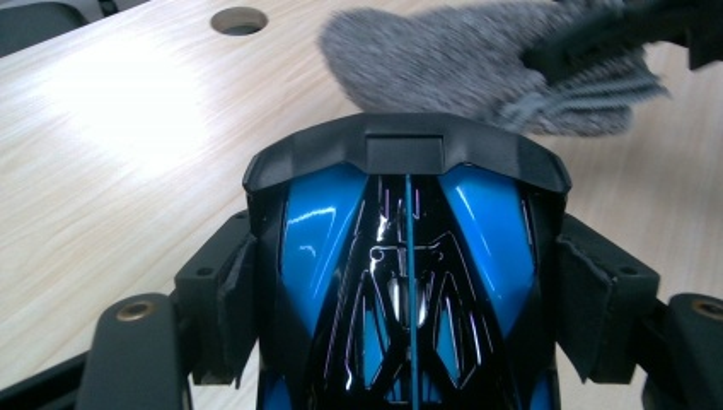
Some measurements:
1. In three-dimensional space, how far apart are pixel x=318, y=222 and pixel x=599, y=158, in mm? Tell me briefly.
Pixel x=599, y=158 lies at a distance from pixel x=318, y=222 of about 255 mm.
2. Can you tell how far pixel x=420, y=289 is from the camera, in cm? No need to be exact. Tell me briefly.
The range from the camera to pixel x=420, y=289 is 7 cm.
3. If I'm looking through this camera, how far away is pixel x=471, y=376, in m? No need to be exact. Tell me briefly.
From where the picture was taken, pixel x=471, y=376 is about 0.07 m away.
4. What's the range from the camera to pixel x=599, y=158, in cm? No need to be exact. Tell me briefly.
Relative to the camera, pixel x=599, y=158 sits at a depth of 26 cm.
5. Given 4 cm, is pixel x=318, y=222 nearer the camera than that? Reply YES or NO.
NO
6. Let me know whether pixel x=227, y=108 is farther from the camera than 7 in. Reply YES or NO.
YES
